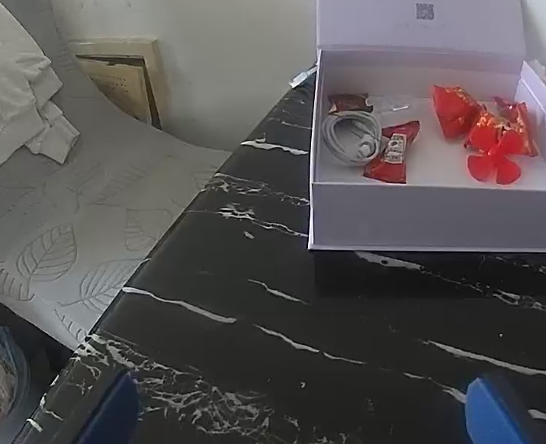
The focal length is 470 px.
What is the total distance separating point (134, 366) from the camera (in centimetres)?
28.0

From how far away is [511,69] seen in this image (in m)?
0.435

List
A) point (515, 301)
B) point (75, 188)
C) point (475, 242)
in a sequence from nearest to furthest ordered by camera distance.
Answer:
1. point (515, 301)
2. point (475, 242)
3. point (75, 188)

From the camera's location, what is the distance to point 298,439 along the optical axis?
0.777 ft

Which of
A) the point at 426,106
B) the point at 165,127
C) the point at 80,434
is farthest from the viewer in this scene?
the point at 165,127

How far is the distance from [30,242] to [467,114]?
0.709 m

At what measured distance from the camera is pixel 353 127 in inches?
16.61

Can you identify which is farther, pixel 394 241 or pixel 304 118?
pixel 304 118

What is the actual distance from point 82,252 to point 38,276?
8.9cm

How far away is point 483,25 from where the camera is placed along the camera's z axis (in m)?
0.429

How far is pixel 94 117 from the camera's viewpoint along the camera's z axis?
3.035 feet

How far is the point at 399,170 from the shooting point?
37.9cm

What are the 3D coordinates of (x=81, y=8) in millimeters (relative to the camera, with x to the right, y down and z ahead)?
(-452, -501, 951)

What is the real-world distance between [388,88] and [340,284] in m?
0.257

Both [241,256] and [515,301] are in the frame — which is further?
[241,256]

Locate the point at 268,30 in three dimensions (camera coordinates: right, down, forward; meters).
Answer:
(-0.011, -0.352, 0.809)

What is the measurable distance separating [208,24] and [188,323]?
2.363ft

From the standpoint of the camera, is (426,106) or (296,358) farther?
(426,106)

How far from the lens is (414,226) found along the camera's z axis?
312 mm

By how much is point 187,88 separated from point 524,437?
0.998m

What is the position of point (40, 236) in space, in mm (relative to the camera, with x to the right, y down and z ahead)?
(-413, 23, 758)

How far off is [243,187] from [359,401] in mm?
210

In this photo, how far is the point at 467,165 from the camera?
389mm
